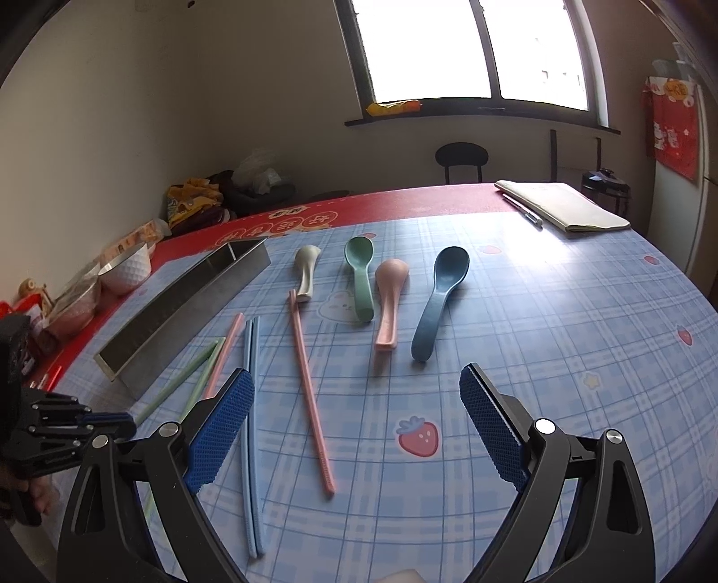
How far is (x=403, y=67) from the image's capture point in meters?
1.01

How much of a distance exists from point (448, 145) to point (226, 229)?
99.3cm

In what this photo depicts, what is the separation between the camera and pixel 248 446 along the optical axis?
0.519 ft

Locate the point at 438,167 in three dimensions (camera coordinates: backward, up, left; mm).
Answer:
(-1166, 616, -397)

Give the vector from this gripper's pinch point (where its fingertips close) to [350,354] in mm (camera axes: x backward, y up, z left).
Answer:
(-89, -9, 4)

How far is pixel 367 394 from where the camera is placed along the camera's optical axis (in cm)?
18.4

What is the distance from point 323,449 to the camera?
0.491ft

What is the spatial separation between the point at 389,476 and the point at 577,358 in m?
0.16

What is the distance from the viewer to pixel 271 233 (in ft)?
1.70

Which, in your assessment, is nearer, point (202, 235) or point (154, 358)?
point (154, 358)

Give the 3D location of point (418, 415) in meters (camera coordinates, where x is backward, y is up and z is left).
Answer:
(-0.162, -0.074, -0.040)

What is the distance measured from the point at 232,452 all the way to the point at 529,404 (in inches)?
7.96

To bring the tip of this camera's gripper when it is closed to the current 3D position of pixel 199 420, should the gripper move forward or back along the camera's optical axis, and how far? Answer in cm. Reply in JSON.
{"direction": "back", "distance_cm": 5.7}

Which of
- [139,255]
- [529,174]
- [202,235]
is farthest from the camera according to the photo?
[529,174]

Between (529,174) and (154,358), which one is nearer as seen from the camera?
(154,358)

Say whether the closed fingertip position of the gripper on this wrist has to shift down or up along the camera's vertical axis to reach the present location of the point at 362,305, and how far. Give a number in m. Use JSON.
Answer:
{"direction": "up", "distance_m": 0.030}

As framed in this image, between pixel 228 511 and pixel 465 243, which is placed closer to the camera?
pixel 228 511

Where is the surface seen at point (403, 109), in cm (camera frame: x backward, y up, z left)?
(-101.8, 84.6, -22.1)

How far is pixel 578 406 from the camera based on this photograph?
12.8cm

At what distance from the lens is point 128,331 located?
0.858 feet

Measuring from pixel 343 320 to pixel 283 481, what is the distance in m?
0.15

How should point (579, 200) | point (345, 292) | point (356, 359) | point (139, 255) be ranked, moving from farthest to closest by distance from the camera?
point (139, 255) → point (579, 200) → point (345, 292) → point (356, 359)

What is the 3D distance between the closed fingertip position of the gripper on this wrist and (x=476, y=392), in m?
0.06

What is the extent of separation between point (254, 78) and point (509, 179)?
1.38 metres

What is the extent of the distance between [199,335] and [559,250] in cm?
45.0

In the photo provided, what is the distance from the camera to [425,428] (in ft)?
0.50

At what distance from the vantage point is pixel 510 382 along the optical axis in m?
0.16
